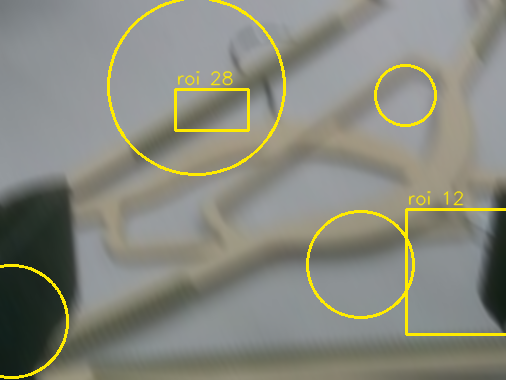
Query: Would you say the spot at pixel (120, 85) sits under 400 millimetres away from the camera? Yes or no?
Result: yes
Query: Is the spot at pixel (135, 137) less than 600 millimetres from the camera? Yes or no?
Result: yes
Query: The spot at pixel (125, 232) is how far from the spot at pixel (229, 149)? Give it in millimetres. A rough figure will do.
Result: approx. 63 millimetres
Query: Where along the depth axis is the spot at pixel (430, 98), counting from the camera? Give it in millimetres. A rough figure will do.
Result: approx. 280 millimetres
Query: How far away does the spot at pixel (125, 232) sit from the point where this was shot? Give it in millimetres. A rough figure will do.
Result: approx. 228 millimetres
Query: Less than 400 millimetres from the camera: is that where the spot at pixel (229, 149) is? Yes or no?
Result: yes
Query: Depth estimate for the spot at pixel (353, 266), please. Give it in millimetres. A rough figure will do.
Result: approx. 216 millimetres
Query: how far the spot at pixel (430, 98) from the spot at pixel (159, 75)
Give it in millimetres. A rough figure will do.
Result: approx. 144 millimetres
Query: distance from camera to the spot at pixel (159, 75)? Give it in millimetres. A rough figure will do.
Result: approx. 294 millimetres
